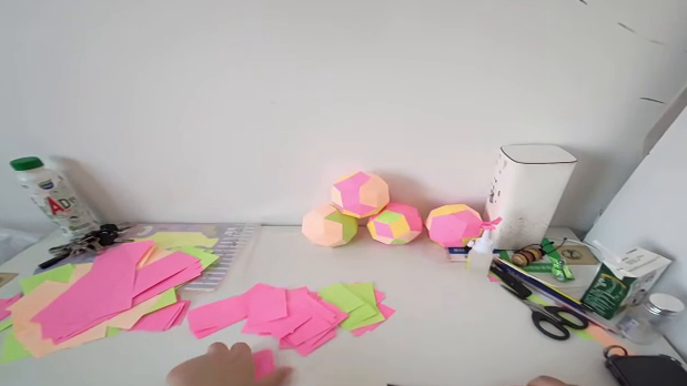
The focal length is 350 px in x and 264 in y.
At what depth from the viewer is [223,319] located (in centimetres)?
46.7

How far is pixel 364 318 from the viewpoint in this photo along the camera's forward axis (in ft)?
1.471

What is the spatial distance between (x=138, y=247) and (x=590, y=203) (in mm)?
799

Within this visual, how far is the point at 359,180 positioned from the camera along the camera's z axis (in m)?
0.540

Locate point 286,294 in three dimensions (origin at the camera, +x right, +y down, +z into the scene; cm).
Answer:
(-8.2, 19.6, 50.1)

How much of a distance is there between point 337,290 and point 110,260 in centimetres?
40.7

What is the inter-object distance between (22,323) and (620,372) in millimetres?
749

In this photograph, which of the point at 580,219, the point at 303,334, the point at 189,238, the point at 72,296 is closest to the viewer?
the point at 303,334

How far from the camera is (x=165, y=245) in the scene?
25.57 inches

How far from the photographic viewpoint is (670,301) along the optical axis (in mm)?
351

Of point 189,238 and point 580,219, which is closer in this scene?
point 580,219

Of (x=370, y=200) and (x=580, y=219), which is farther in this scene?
(x=580, y=219)

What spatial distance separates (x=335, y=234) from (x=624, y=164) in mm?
469

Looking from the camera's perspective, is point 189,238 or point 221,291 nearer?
point 221,291

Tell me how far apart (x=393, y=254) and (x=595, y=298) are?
0.288 meters

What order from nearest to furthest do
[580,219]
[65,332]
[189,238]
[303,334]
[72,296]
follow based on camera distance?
1. [303,334]
2. [65,332]
3. [72,296]
4. [580,219]
5. [189,238]

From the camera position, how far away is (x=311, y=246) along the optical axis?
2.006 feet

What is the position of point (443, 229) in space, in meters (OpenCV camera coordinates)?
(0.161, 0.079, 0.555)

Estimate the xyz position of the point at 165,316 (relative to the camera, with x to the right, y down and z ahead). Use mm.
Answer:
(-246, 229, 485)

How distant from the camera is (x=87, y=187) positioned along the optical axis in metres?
0.705

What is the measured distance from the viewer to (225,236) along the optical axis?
0.668m

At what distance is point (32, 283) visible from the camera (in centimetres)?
57.4

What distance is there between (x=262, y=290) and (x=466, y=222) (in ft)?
1.105
